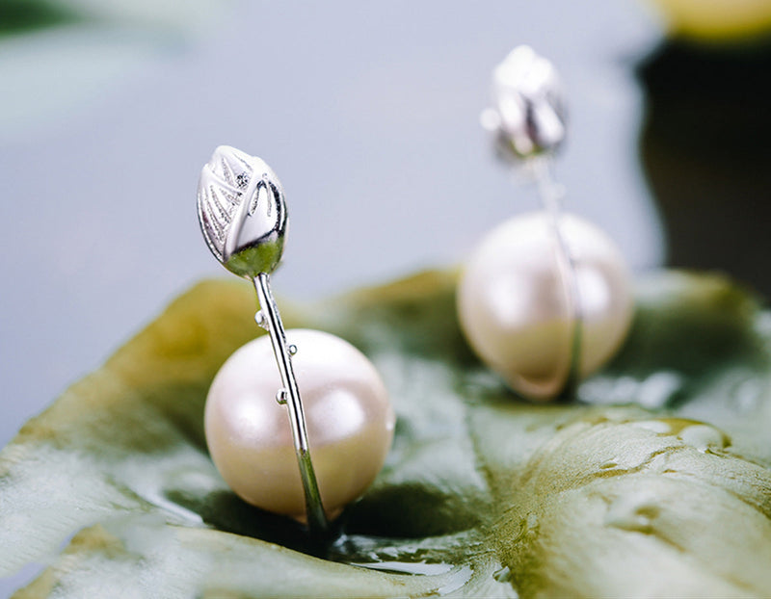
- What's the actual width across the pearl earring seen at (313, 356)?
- 8 millimetres.
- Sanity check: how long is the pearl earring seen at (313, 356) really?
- 21 millimetres.
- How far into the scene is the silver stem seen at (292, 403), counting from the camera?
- 72 millimetres.
